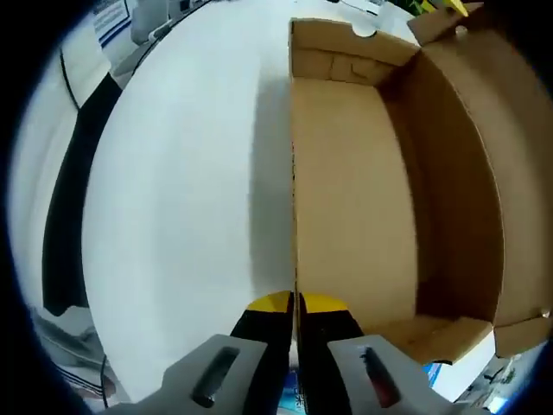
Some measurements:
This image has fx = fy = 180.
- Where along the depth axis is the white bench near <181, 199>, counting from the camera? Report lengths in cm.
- Roughly 14.0 centimeters.
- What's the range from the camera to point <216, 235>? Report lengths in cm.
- Close to 13.8 centimeters.
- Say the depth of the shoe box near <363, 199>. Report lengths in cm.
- 15.4 centimeters from the camera.
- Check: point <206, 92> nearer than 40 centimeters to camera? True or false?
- True
